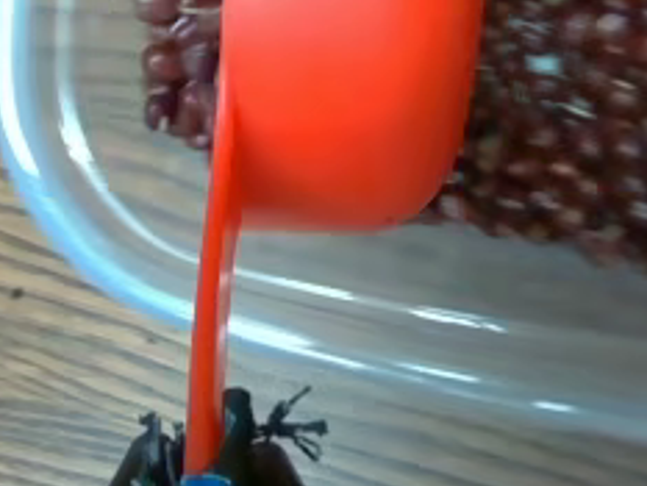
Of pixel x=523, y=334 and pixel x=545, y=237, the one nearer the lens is pixel x=545, y=237.
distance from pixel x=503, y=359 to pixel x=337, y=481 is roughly 1.9 inches
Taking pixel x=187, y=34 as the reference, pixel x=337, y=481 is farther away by 2.1 inches.
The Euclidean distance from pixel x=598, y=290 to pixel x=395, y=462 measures 2.3 inches.
